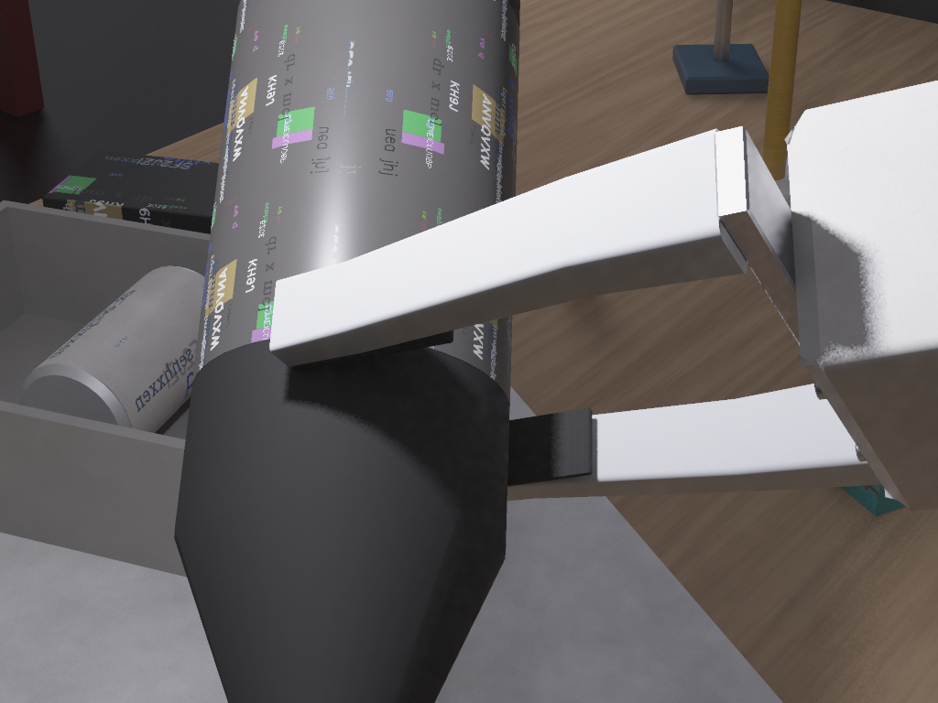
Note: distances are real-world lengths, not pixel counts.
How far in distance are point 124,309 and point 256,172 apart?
19.46 inches

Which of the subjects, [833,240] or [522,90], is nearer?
[833,240]

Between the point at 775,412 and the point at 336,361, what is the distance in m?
0.113

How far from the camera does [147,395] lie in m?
0.825

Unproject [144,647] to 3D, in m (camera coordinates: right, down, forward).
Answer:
(-0.146, 0.133, 0.725)

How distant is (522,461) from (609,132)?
86.1 centimetres

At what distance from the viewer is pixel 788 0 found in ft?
3.465

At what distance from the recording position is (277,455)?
1.120 ft

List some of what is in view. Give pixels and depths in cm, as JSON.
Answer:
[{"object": "can", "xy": [127, 356], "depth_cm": 82.4}]

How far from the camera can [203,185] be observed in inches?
39.10

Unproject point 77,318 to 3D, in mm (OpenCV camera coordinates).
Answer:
(-238, -20, 977)

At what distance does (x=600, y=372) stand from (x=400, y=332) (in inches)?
23.91

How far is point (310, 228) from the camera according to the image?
1.197ft

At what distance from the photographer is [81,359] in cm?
81.1

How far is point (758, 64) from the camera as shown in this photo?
1.319 meters

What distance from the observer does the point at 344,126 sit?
1.233 feet

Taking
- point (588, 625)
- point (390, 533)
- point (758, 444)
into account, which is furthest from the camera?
point (588, 625)

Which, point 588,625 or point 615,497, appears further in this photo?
point 615,497
